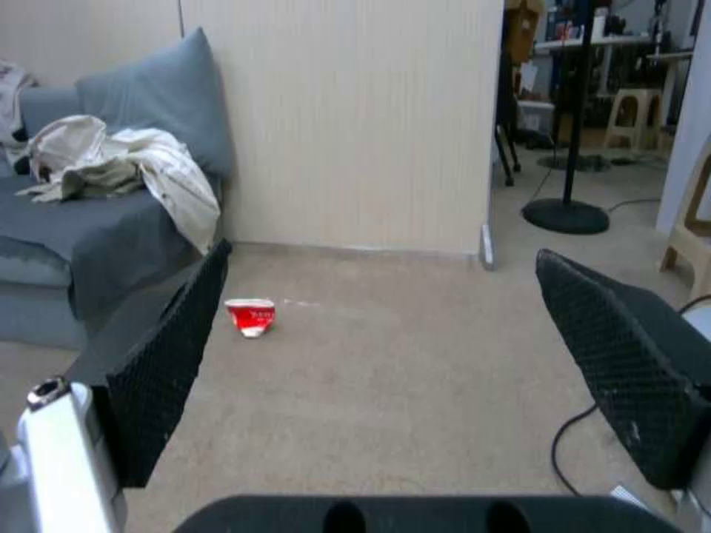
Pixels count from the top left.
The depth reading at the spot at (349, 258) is 1.52 m.
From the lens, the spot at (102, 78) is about 1.50 m away.
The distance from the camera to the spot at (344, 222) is 1.60 m.
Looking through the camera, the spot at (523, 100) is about 3.58 m away.
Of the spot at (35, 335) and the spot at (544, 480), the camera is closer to the spot at (544, 480).
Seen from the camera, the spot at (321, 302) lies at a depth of 1.25 m.
